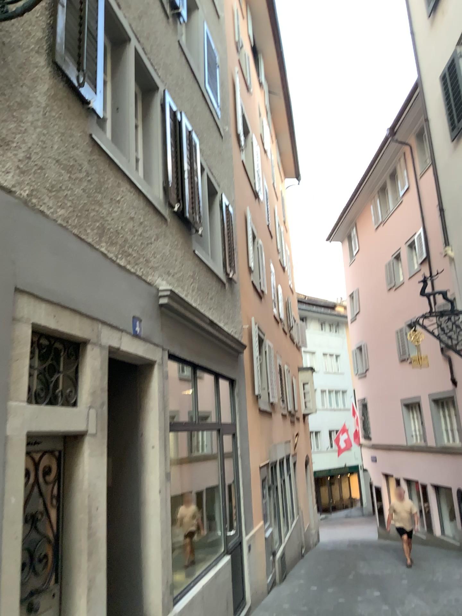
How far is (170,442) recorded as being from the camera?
4.62 m

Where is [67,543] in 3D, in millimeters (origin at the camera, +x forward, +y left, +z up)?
(3074, 984, -1420)

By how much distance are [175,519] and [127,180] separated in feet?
9.77

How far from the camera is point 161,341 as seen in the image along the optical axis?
461 centimetres

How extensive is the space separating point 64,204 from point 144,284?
1.23 metres

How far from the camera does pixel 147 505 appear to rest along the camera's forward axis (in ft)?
14.2

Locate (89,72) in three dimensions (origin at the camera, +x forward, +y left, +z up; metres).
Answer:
(3.60, 1.00, 1.64)

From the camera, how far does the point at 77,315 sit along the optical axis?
331 centimetres

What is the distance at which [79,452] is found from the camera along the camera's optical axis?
3.23 meters

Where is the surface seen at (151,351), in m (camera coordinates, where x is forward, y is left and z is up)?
(4.35, 0.68, -0.38)

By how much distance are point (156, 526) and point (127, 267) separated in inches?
86.3

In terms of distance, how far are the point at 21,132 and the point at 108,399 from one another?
2.37 metres

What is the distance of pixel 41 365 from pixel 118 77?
285 cm

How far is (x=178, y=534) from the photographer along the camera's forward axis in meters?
4.55

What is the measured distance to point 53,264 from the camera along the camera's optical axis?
308cm

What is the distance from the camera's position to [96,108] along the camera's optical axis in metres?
3.70

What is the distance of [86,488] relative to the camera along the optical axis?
3213mm
